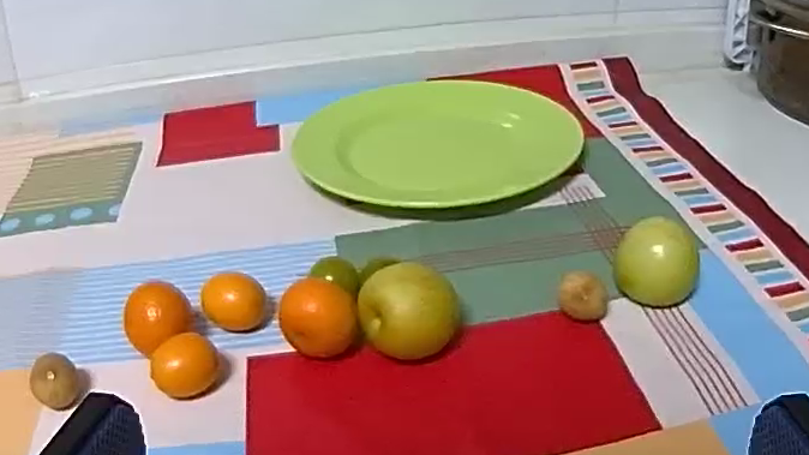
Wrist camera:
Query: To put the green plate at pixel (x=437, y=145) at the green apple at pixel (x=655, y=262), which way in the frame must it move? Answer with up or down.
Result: down
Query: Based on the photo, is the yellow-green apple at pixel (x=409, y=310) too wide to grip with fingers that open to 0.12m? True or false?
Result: false
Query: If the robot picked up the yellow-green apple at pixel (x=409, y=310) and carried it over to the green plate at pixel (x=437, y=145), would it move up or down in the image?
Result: up
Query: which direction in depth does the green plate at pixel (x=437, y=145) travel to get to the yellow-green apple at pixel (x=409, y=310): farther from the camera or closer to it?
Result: closer
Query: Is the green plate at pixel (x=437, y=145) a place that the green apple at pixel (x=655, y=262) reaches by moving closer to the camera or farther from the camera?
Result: farther
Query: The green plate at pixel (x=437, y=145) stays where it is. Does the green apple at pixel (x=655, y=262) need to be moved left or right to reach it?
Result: left
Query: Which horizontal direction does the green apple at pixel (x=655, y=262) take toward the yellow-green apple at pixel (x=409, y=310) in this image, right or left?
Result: left
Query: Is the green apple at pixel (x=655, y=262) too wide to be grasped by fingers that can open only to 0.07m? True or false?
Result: false
